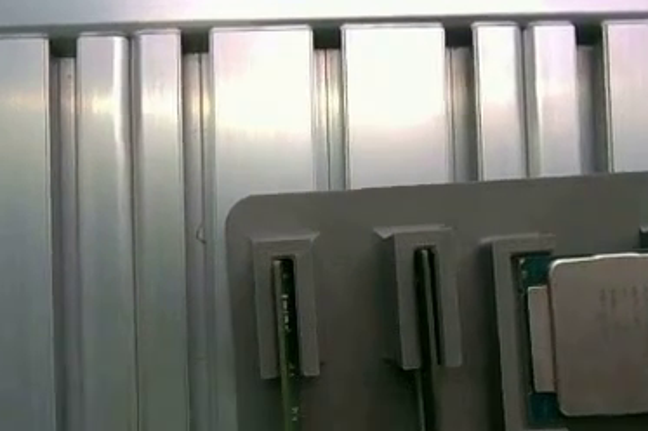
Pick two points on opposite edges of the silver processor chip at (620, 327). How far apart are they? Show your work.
Real size: about 4.2 cm
Edges: (615, 254), (627, 412)
Size in pixels = sqrt((627 - 615)^2 + (412 - 254)^2) = 158 px
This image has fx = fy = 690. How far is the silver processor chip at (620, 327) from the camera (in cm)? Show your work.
Depth = focal length * real size / size in pixels = 690 * 4.2 / 158 = 18.3 cm
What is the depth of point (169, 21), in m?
0.205
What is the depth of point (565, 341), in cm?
18.3
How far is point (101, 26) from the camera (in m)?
0.205
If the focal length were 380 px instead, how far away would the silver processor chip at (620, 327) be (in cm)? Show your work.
Depth = focal length * real size / size in pixels = 380 * 4.2 / 158 = 10.1 cm
